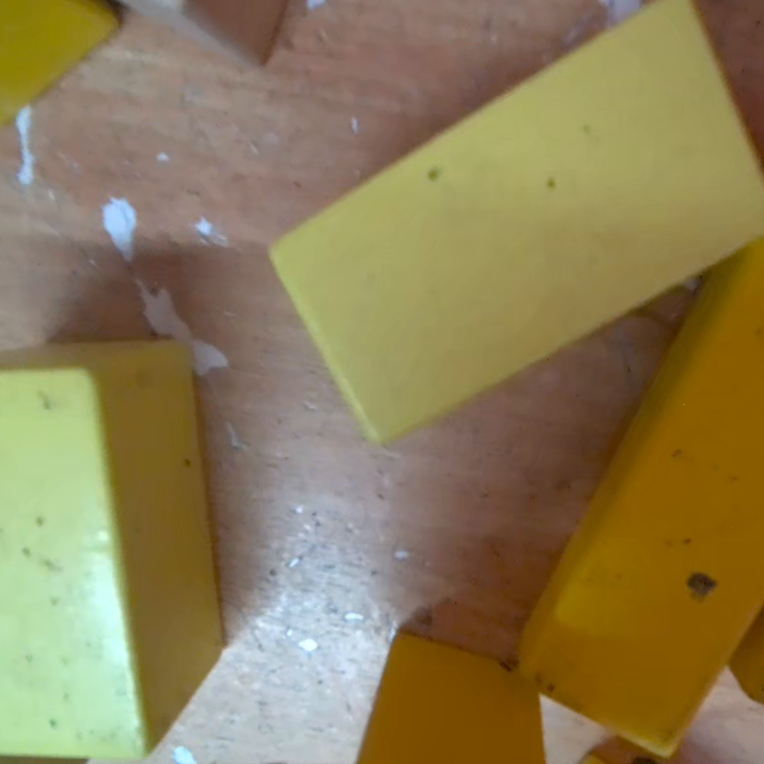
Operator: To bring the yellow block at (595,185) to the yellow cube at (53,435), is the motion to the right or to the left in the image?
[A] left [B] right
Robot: [A] left
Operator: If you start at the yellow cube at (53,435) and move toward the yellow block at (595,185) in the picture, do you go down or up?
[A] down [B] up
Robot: [B] up
